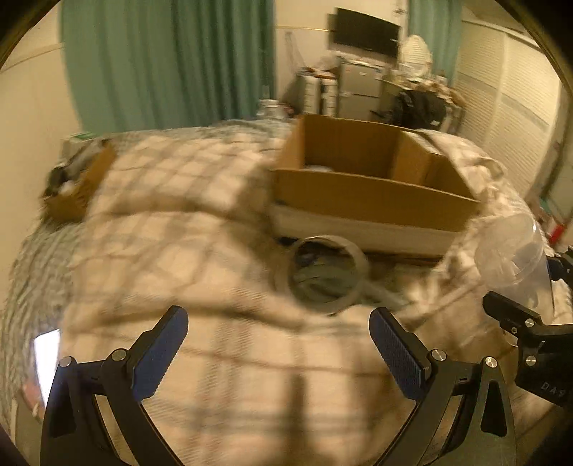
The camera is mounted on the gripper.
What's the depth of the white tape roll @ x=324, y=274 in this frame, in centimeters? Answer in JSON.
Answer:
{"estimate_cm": 24.0}
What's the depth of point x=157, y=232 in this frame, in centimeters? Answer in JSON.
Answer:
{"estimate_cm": 22.3}
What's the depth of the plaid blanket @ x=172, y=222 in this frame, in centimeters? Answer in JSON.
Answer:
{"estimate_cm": 23.4}
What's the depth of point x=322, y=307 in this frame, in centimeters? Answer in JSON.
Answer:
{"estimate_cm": 21.7}
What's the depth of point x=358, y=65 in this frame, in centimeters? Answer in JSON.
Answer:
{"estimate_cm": 135.5}
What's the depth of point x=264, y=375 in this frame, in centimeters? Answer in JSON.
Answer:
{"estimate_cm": 13.1}
